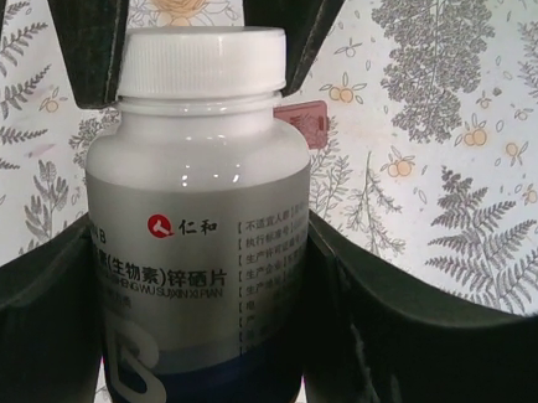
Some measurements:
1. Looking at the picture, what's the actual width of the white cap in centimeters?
1.3
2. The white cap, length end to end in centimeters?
3.3
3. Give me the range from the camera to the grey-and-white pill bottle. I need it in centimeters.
9.0
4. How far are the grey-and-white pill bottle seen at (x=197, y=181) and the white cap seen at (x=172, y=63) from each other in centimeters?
2.2
